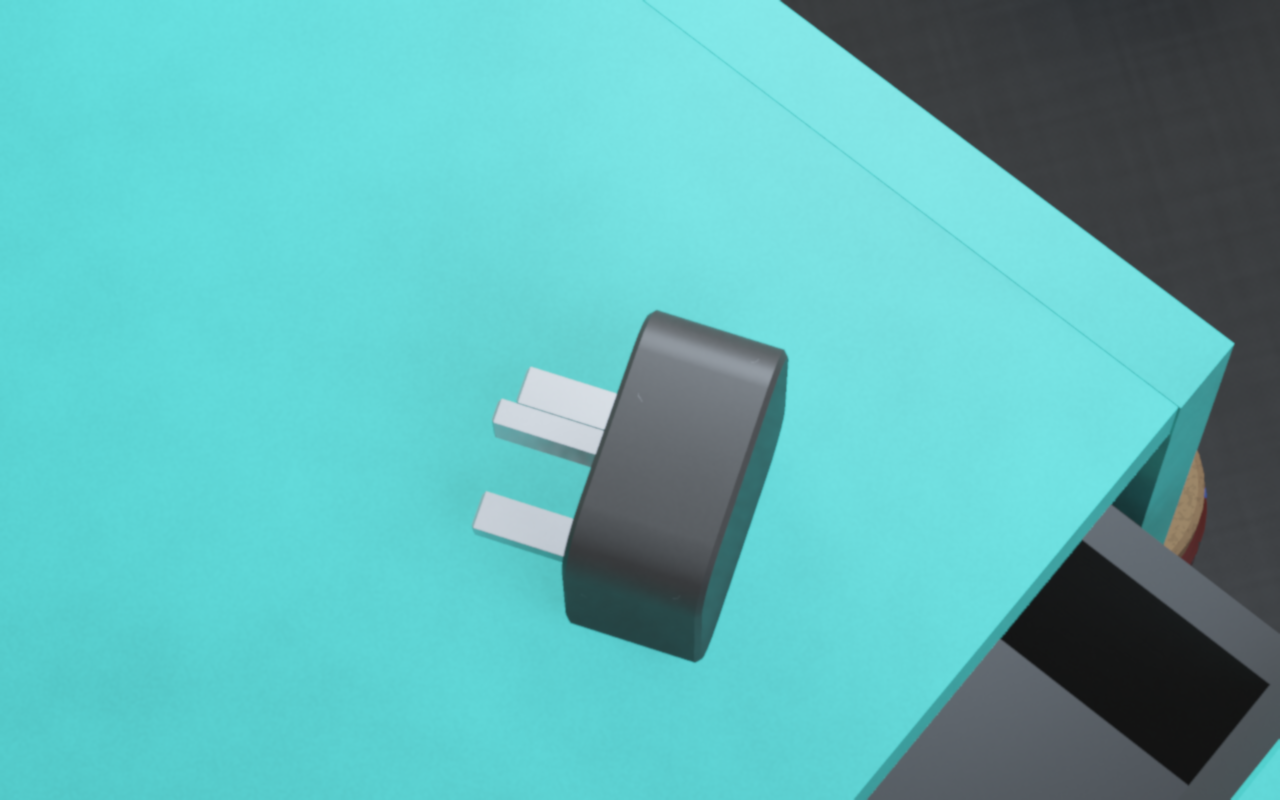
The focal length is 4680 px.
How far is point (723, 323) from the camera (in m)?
0.769
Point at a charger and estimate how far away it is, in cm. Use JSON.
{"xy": [650, 480], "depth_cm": 71.4}
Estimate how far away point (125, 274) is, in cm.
77.3
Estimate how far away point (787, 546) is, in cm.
75.7
